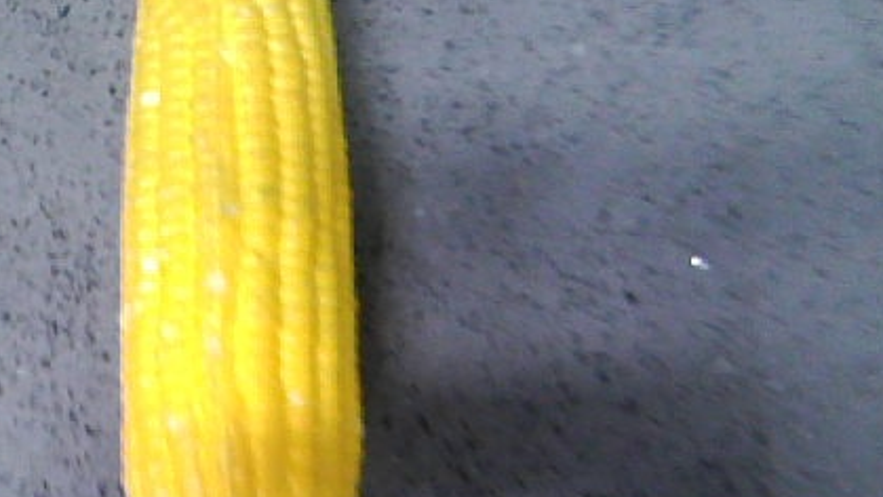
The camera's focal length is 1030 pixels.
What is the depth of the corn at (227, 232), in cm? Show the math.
True size ≈ 4.9 cm
Edge pixels: (121, 232), (352, 232)
Size in pixels = 352 − 121 = 231 px
Depth = focal length × true size / size in pixels = 1030 × 4.9 / 231 = 21.8 cm
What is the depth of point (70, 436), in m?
0.249
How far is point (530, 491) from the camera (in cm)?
24.9
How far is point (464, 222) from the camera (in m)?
0.256
